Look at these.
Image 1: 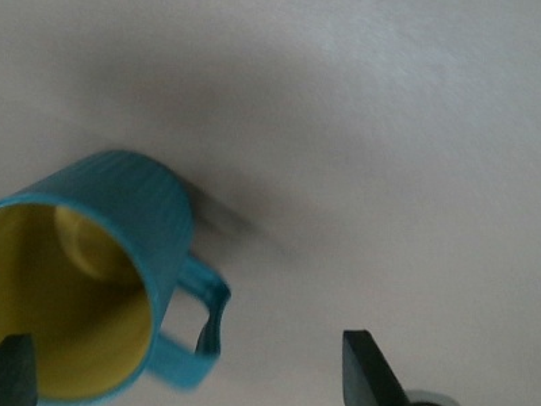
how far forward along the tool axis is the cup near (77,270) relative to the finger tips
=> Moving straight along its axis, the tool tip reaches the level of the cup near (77,270) after 11.2 cm.
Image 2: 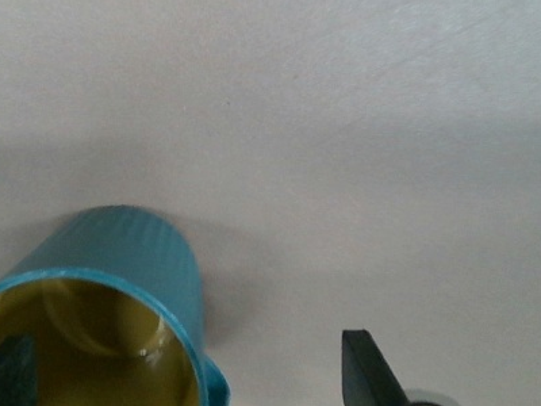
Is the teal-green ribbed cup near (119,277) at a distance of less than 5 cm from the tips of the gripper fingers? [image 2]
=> yes
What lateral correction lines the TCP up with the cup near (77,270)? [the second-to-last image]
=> In the left-right direction, the cup near (77,270) is displaced from the claw by 6.5 cm left.
